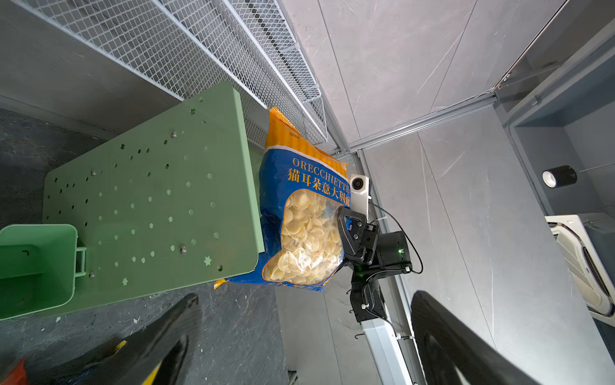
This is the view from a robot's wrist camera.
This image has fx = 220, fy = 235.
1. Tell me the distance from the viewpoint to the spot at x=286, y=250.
27.2 cm
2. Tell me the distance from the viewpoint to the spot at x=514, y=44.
52.6 cm
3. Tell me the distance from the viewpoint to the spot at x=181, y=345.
7.5 cm
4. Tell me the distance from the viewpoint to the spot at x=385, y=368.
42.1 cm
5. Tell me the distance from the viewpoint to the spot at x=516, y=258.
67.0 cm
